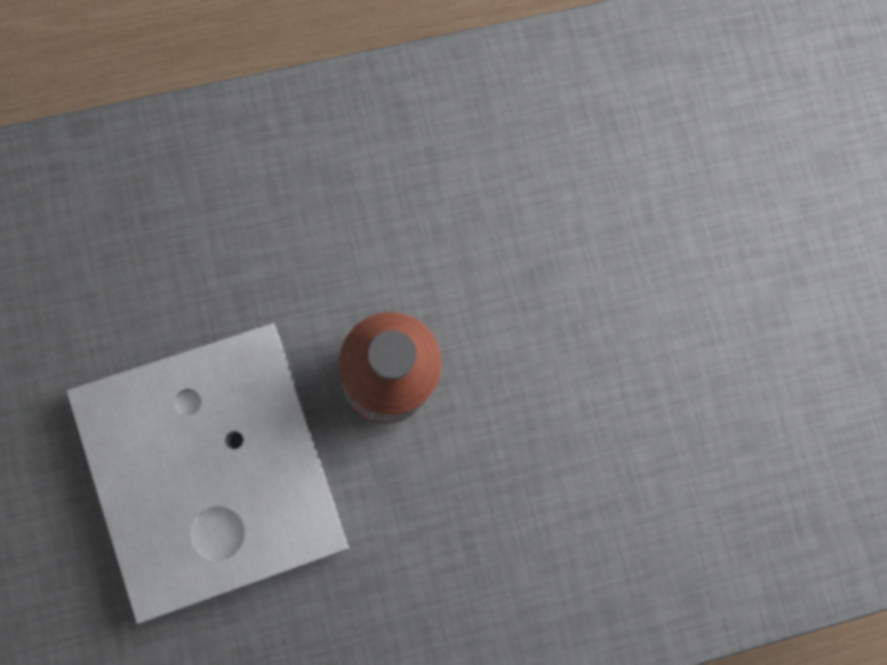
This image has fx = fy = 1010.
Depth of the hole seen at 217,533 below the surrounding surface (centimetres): 0.9 centimetres
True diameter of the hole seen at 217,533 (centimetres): 3.8 centimetres
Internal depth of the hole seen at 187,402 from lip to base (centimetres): 1.2 centimetres
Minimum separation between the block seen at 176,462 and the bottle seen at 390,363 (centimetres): 3.3 centimetres
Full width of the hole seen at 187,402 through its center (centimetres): 2.0 centimetres
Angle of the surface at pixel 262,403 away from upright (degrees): 90°
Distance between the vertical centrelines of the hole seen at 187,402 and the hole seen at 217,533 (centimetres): 9.7 centimetres
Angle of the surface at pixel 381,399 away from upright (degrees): 36°
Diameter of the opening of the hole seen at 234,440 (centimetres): 1.4 centimetres
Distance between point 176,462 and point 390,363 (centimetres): 20.1 centimetres
